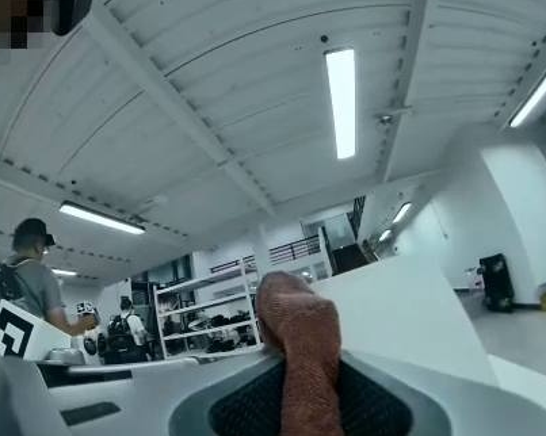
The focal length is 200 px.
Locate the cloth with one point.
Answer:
(300, 425)

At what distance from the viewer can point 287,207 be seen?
11.957 ft

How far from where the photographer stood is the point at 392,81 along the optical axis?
169.8 cm

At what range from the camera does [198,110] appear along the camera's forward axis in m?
1.833

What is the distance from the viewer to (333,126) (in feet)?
5.640

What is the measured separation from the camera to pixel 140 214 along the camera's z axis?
308.5 cm

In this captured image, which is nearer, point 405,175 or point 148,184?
point 148,184

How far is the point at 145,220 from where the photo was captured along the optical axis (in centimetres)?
324.8

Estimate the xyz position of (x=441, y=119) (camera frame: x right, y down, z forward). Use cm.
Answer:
(215.5, -142.8, 210.4)

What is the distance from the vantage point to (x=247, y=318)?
2.888m

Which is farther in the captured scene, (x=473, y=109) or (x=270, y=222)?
(x=270, y=222)

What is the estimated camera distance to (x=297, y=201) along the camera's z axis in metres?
3.620

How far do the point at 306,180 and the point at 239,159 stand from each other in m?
1.279

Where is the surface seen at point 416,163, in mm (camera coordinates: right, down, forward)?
(2396, -1030, 2970)

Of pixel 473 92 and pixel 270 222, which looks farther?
pixel 270 222

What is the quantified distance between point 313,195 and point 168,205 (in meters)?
2.342

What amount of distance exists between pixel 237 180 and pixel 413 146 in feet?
8.491

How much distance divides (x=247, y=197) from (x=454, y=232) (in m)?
3.722
